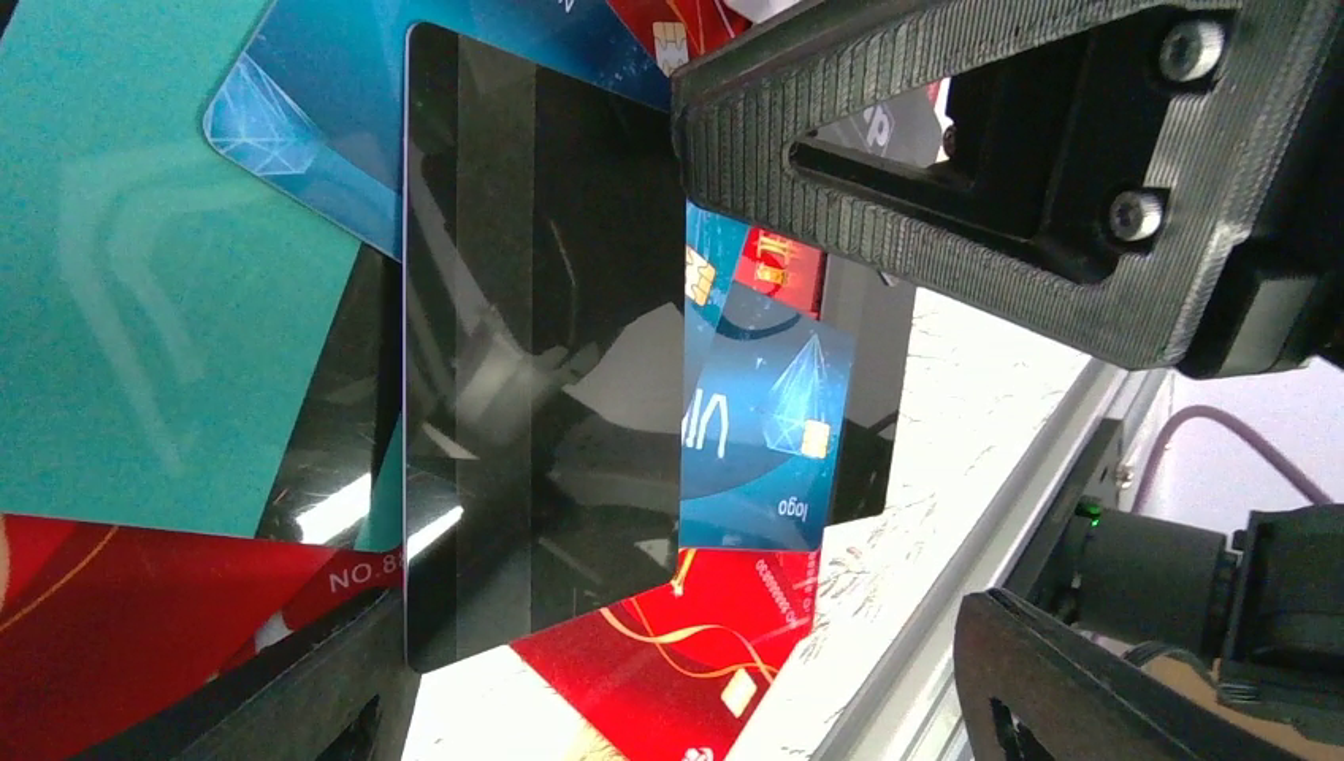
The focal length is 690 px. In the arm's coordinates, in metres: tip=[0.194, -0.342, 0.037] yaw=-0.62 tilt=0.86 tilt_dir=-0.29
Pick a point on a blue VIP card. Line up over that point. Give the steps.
Blue VIP card: pixel (767, 389)
Where the gripper would land: (569, 569)
Gap right in the picture ≈ 0.056 m
Gap up in the picture ≈ 0.021 m
Picture right, in the arm's axes = (cos(yaw), sin(yaw)) = (cos(-0.62), sin(-0.62)) = (0.814, -0.581)
Picture up, in the arm's axes = (-sin(yaw), cos(yaw)) = (0.581, 0.814)
Move = gap right × picture right + gap up × picture up = 0.056 × (0.814, -0.581) + 0.021 × (0.581, 0.814) = (0.058, -0.015) m
Goal = tip + move = (0.194, -0.342) + (0.058, -0.015) = (0.252, -0.357) m
Distance to move = √(0.058² + (-0.015)²) = 0.060 m
Lined up already (within 0.02 m)? 0.060 ≥ 0.02, so no
